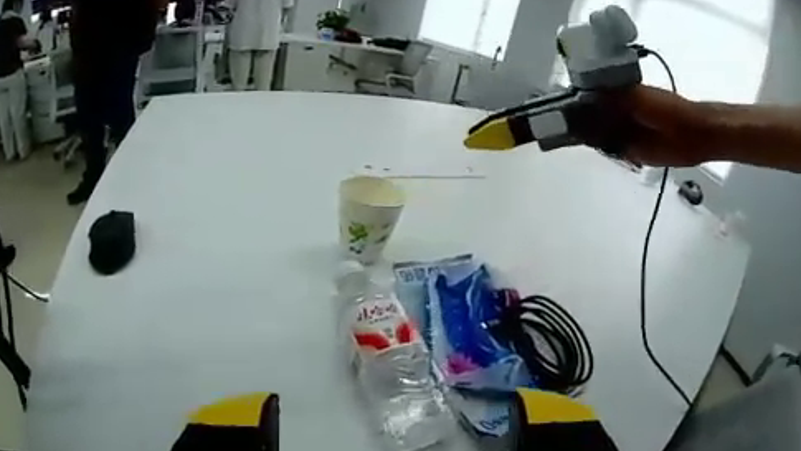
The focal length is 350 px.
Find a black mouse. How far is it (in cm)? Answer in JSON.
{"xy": [113, 245], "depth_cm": 28.5}
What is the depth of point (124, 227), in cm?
30.8
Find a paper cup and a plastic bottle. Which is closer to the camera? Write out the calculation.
Paper cup: at (370, 200), depth ≈ 37.8 cm
Plastic bottle: at (380, 337), depth ≈ 24.8 cm
Compare the depths: 24.8 < 37.8
Closer: plastic bottle
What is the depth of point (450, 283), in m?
0.357
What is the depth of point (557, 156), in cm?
102.8
